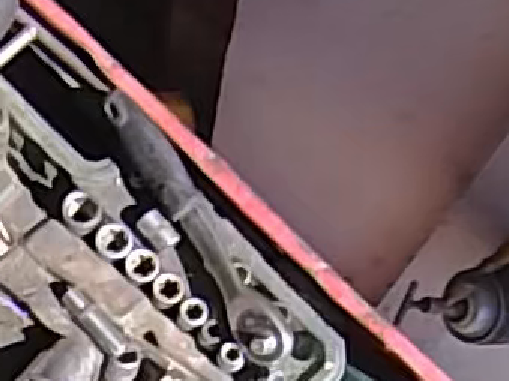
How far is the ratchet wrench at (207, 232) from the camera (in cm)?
58.8
